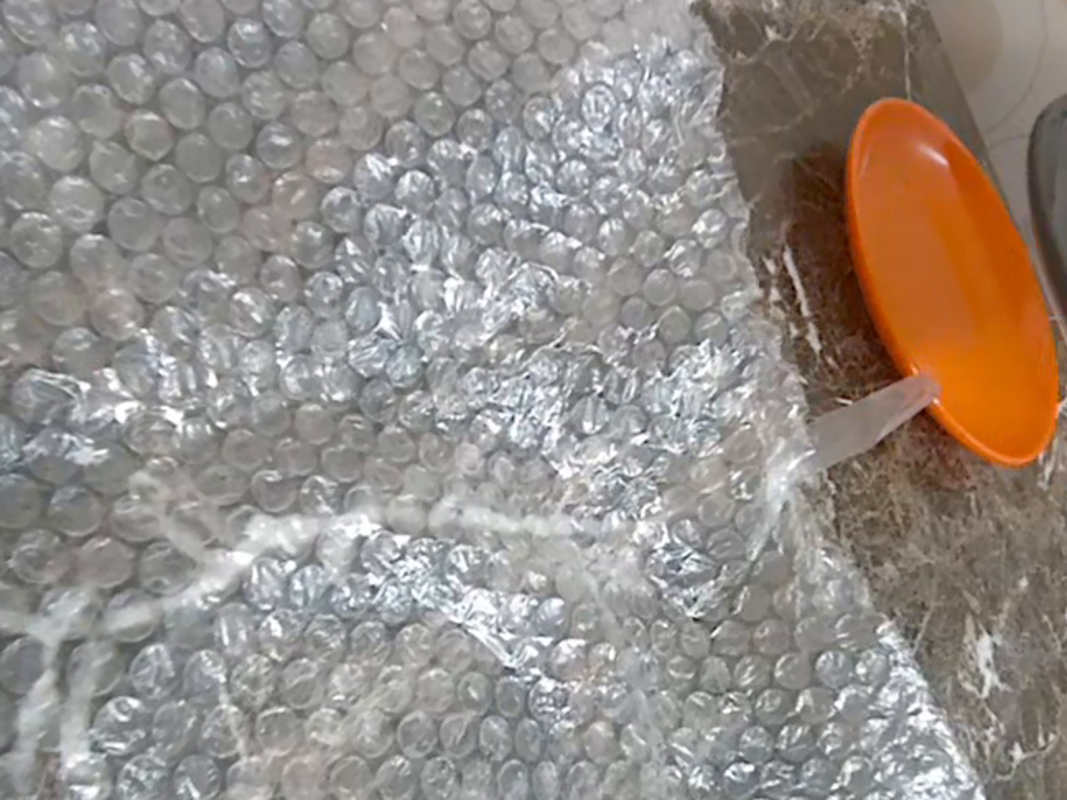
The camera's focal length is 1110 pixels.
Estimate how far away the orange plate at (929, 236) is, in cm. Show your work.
Actual span: about 14.9 cm
Opposite edges: (884, 99), (1014, 465)
Apparent span = sqrt((1014 - 884)^2 + (465 - 99)^2) = 388 px
Depth = focal length * actual span / apparent span = 1110 * 14.9 / 388 = 42.6 cm
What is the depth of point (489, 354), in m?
0.28
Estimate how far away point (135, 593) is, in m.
0.20
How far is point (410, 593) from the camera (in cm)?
24.6
